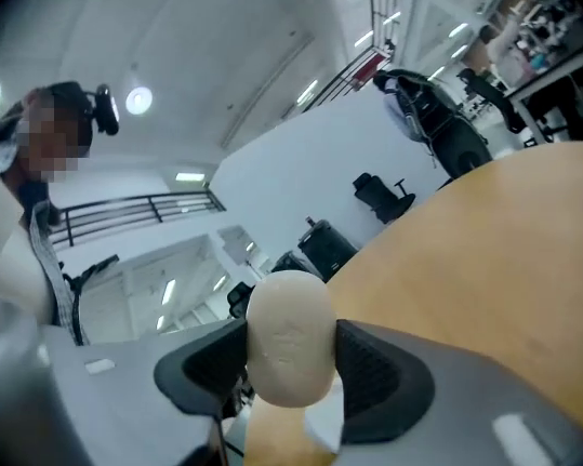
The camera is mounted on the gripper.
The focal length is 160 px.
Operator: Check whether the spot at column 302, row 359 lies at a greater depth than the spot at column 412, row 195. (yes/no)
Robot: No
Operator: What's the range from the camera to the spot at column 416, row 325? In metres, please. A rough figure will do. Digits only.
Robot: 0.2
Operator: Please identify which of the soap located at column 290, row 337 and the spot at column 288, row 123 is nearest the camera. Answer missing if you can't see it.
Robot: soap located at column 290, row 337
